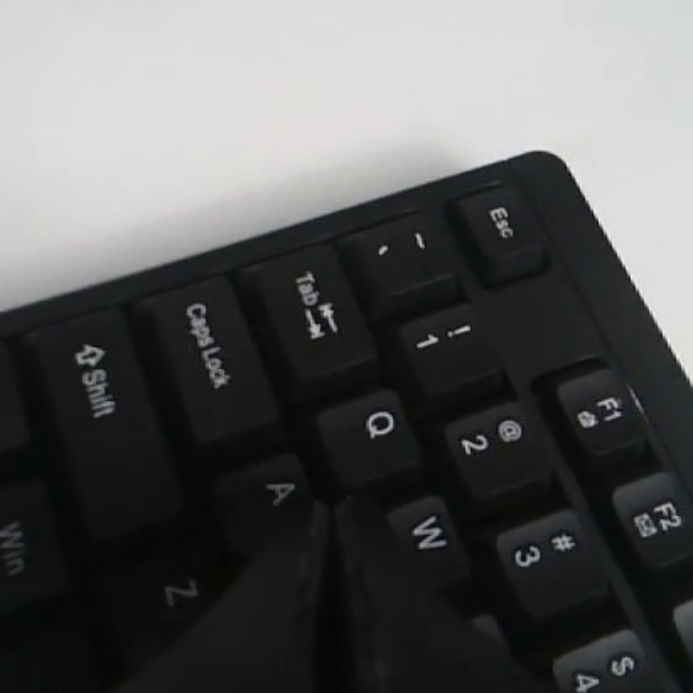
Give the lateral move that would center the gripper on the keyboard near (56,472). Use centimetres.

Left by 4.3 cm.

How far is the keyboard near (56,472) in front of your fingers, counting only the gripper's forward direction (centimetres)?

About 1.6 cm.

